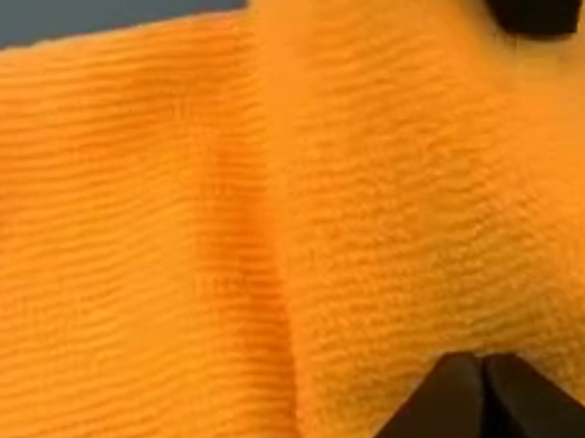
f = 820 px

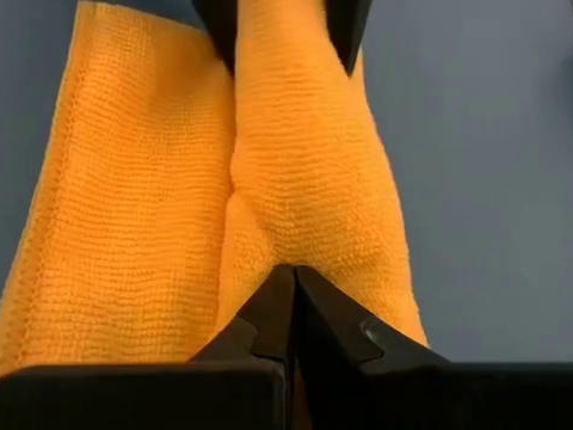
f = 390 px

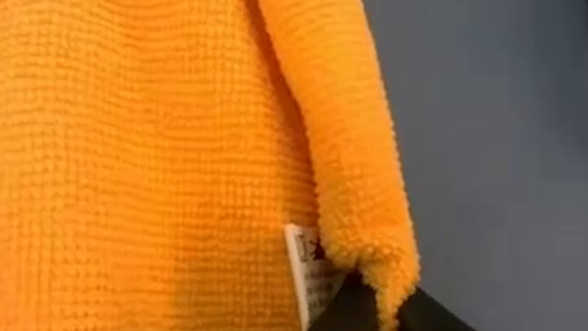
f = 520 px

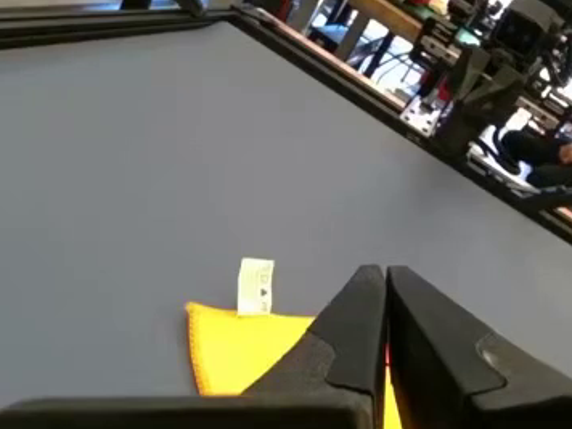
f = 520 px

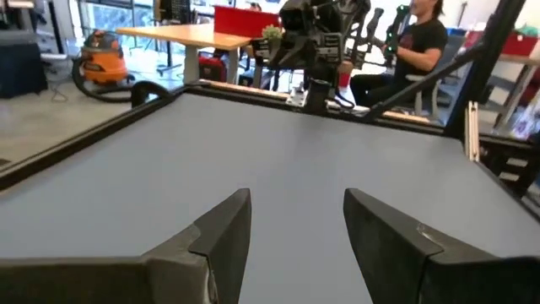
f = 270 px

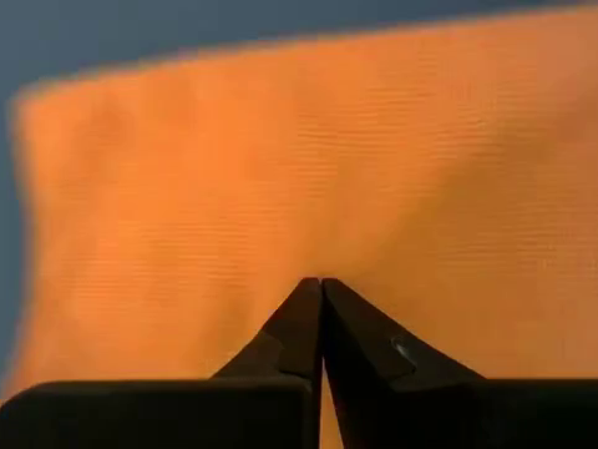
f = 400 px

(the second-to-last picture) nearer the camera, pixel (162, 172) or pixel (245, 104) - pixel (162, 172)
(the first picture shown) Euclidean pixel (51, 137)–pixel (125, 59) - 1.7 cm
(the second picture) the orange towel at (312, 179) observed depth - 10.9 cm
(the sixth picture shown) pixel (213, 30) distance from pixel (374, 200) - 8.3 cm
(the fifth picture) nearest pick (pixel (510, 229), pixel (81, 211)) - pixel (81, 211)
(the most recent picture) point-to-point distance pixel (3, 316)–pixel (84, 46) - 11.2 cm
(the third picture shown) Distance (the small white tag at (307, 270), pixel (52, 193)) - 4.8 cm
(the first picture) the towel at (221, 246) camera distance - 13.1 cm
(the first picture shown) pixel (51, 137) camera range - 13.8 cm
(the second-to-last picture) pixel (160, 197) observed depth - 32.0 cm
